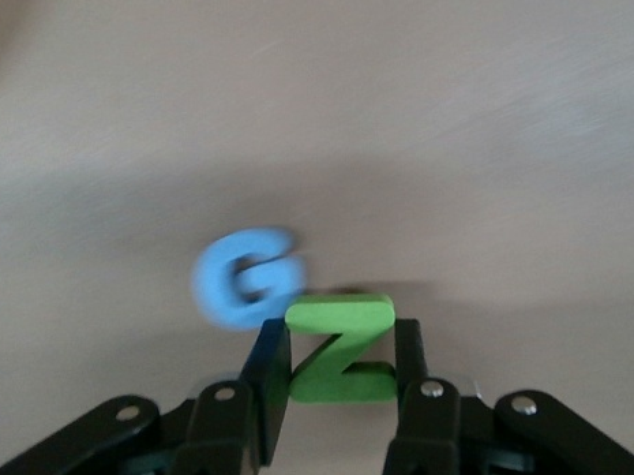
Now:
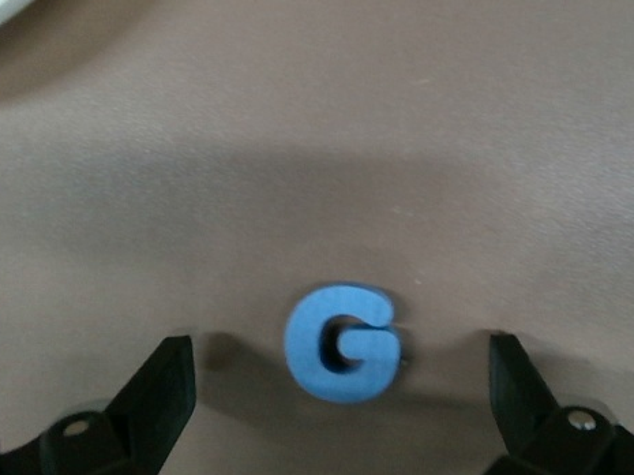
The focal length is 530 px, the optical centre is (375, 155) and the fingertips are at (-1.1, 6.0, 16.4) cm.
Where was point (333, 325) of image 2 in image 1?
[239, 265]
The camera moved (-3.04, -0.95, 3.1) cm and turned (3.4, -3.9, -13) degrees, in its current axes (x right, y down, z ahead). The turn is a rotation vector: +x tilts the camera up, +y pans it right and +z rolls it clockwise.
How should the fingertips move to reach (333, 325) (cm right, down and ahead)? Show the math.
Match in image 1: (239, 265)
Lens distortion: small
Without the rotation = (239, 265) rotated by (-3.4, 3.9, 13) degrees = (251, 266)
Parallax in x = 251 − 333 = -82 px
Pixels from centre = 251 − 375 = -124 px
Depth = (focal length × move right − pixels from centre × move ahead) / parallax = (530 × (-3.04) − (-124) × 3.1) / (-82) = (-1611.2 − (-384.4)) / (-82) = -1226.8 / (-82) = 15.0 cm
Right of the camera = (x − centre x) × depth / focal length = (333 − 375) × 15.0 / 530 = -1.2 cm
Down from the camera = (y − centre y) × depth / focal length = (325 − 155) × 15.0 / 530 = 4.8 cm
Offset = (right, down, depth) − fingertips = (-1.2, 4.8, 15.0) − (-1.1, 6.0, 16.4) = (-0.1, -1.2, -1.4) cm
Would closing now pinch that exact spot? maybe
